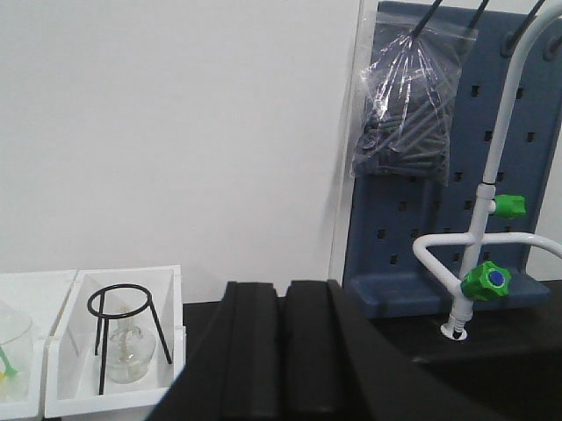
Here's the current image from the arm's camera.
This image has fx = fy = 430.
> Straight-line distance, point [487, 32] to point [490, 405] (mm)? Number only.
638
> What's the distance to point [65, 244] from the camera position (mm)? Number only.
733
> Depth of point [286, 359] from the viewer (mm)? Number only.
86
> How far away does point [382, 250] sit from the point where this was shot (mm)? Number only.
843
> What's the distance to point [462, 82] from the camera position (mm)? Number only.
760
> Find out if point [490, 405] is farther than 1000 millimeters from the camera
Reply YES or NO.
NO
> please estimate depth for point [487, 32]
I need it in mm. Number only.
740
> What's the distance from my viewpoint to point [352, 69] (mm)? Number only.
743
